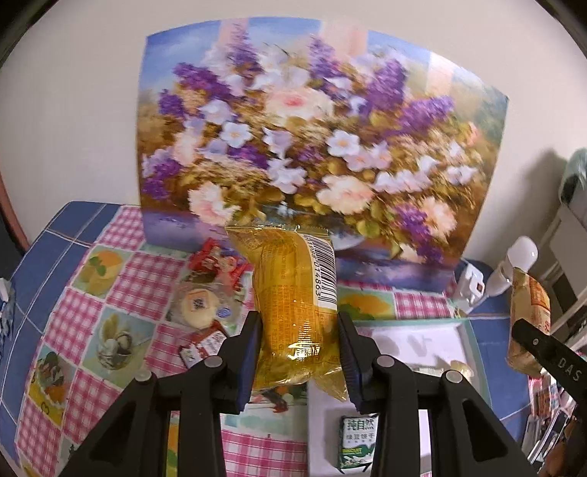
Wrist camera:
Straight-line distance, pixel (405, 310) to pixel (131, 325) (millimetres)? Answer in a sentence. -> In the real scene, pixel (405, 310) and pixel (131, 325) are separated by 447 mm, point to point.
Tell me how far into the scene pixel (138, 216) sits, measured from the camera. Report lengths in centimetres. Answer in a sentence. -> Pixel (138, 216) is at a depth of 45.7 cm.
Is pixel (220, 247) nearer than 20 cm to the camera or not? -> No
